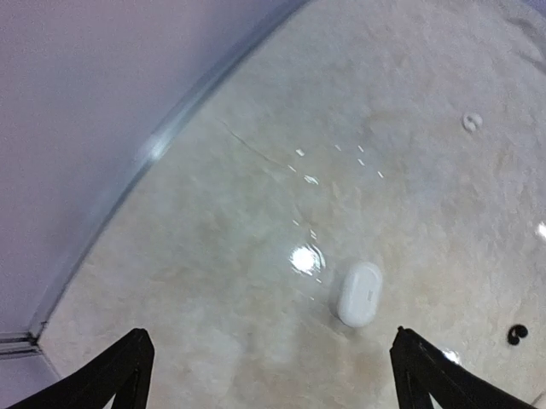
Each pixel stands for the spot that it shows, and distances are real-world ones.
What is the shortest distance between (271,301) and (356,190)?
15.2 cm

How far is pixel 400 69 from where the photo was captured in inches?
13.98

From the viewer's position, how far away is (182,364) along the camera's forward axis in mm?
283

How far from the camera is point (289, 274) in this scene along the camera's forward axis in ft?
0.979

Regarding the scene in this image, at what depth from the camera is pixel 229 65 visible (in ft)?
1.307

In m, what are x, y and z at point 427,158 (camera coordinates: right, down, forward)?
(0.190, -0.050, 0.313)

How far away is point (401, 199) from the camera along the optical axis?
0.999ft

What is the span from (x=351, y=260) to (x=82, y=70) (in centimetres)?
34.7

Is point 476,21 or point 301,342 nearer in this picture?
point 301,342

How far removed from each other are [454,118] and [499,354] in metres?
0.304

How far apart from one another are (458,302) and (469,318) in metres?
0.025

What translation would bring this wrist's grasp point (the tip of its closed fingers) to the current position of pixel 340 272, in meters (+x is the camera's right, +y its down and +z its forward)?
(0.073, 0.022, 0.199)

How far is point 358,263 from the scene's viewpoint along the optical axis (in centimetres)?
29.2

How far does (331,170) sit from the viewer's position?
325 mm

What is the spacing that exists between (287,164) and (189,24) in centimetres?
22.0

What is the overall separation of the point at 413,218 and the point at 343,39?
281 millimetres

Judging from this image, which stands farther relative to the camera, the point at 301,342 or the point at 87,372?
the point at 301,342

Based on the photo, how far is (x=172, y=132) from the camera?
0.374 metres

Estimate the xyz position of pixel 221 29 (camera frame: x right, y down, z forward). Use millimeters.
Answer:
(-70, -245, 361)

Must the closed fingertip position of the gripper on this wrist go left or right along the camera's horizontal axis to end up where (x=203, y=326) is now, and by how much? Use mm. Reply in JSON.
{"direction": "left", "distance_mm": 74}

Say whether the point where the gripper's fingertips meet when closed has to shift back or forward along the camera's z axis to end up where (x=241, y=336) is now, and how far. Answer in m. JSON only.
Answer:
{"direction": "forward", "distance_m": 0.193}

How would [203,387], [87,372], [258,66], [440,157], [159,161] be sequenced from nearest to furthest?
[87,372], [203,387], [440,157], [159,161], [258,66]

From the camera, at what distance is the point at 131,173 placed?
1.210ft

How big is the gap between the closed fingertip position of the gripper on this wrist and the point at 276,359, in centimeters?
21.4

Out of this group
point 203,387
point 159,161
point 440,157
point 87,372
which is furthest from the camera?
point 159,161

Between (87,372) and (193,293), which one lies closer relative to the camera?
(87,372)

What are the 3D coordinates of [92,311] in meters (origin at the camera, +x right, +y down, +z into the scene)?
(-0.234, 0.146, 0.313)
